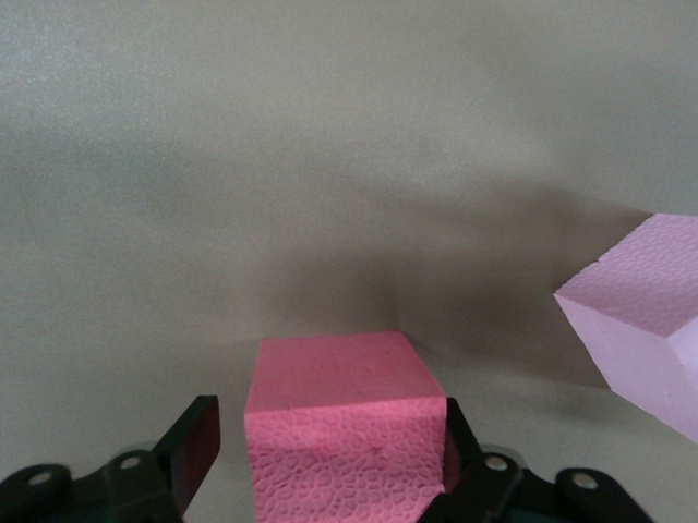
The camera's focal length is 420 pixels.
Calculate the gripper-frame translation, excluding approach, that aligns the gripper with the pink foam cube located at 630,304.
Correction is 11 centimetres to the right and 5 centimetres up.
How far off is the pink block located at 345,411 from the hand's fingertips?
The gap is 5 centimetres.
